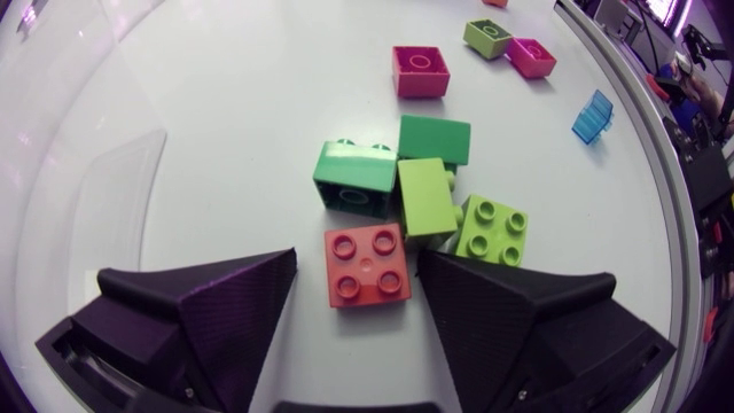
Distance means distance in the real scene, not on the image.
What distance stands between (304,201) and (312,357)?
77 millimetres

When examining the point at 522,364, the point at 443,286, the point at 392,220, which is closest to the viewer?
the point at 522,364

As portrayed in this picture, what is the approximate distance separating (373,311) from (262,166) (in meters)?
0.097

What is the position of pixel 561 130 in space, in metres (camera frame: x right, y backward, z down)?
(0.151, -0.144, -0.042)

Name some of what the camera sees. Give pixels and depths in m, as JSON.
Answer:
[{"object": "red brick", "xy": [367, 266], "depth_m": 0.098}]

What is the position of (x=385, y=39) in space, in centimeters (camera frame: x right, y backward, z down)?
(2.5, -19.1, -12.3)

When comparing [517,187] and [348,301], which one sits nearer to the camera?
[348,301]

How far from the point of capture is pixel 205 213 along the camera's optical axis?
0.131m

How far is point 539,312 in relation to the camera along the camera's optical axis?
0.126ft

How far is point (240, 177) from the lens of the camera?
14.0cm

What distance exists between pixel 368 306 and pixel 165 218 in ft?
0.431

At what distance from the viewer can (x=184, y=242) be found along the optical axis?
123mm

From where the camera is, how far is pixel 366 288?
3.70 inches

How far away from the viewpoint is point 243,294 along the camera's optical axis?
2.47 inches

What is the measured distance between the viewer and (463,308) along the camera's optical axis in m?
0.067

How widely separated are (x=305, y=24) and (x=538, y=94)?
8.52 inches

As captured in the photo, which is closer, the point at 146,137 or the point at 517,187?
the point at 517,187

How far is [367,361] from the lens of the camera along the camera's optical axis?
9.5 centimetres
